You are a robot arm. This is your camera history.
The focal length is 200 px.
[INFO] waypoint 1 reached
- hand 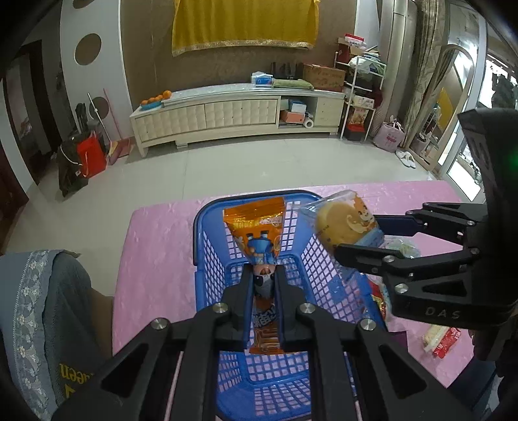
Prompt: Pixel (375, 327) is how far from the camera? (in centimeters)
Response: 5.8

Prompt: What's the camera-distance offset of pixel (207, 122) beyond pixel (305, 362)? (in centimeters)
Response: 104.5

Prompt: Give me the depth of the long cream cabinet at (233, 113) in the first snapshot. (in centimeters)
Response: 125.9

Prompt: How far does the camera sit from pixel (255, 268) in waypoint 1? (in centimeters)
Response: 10.3

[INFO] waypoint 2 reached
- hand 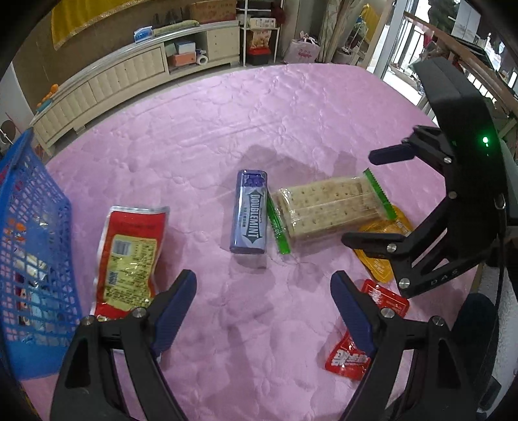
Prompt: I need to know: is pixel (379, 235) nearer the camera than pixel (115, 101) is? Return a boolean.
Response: True

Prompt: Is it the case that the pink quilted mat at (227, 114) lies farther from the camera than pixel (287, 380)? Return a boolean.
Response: True

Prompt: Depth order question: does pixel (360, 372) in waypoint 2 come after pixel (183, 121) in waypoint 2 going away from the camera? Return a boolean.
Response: False

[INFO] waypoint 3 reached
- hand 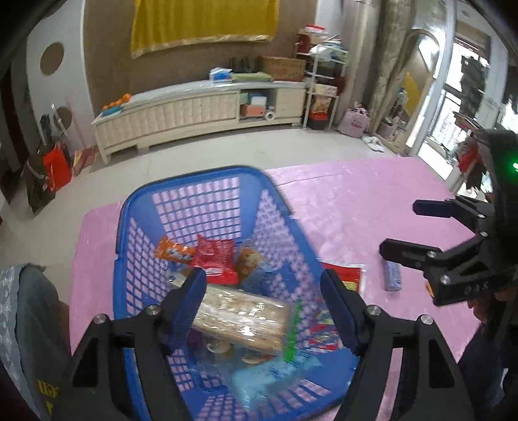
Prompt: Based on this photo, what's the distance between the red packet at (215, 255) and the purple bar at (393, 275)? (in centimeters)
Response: 28.2

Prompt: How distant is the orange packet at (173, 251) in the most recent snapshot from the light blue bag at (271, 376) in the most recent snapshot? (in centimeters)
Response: 19.0

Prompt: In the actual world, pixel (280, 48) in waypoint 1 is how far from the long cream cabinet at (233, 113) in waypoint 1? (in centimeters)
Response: 72.6

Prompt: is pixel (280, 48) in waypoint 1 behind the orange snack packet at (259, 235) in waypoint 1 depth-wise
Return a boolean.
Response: True

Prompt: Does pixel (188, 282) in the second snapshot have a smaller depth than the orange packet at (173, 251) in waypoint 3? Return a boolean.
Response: True

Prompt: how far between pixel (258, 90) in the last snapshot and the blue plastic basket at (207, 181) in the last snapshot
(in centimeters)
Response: 142.5

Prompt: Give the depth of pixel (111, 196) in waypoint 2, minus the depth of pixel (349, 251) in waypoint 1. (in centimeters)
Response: 5.7

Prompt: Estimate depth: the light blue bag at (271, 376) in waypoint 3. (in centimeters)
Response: 12.1

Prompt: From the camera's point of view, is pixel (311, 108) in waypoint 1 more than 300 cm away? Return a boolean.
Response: False

